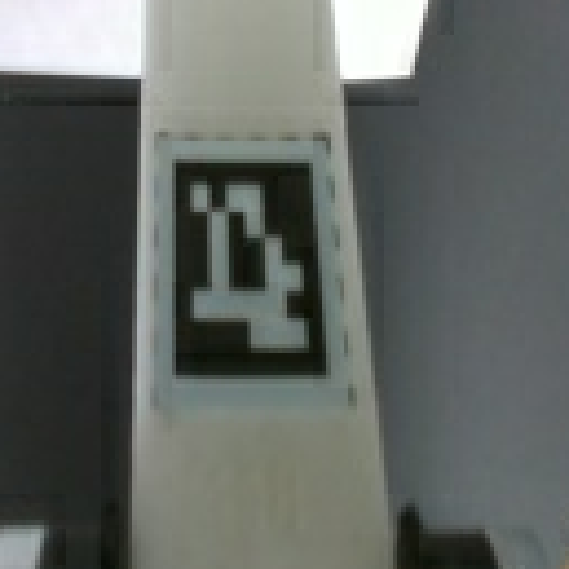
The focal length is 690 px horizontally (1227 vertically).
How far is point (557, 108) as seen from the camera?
24.8 centimetres

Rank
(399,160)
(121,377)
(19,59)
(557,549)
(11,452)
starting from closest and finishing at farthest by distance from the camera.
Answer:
(19,59) < (399,160) < (121,377) < (11,452) < (557,549)

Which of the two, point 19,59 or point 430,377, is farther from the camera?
point 430,377

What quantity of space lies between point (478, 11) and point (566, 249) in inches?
3.48

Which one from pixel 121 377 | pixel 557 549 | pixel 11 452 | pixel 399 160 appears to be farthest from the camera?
pixel 557 549

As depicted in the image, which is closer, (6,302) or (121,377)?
(6,302)

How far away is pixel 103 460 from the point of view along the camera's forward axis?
0.36 m

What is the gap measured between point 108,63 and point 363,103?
0.312ft

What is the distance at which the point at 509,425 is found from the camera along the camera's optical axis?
13.83 inches

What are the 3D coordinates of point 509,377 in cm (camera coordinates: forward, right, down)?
(33.1, 10.1, 2.3)

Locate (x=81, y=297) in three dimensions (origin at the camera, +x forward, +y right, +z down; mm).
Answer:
(288, -85, 3)

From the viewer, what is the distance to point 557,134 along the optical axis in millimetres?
255

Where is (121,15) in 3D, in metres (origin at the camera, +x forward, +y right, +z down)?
(0.177, -0.043, -0.040)

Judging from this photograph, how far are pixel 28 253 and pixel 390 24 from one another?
0.524ft

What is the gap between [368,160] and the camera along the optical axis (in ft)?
0.84

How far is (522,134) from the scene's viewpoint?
25.4 cm

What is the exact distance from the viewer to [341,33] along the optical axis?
18.6 cm

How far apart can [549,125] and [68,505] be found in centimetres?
26.5

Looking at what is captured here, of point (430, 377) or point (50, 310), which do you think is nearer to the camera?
point (50, 310)

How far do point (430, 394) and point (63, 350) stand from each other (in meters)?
0.17

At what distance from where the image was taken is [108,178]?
0.831 feet

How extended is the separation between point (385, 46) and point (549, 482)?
9.40 inches

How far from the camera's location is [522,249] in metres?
0.29
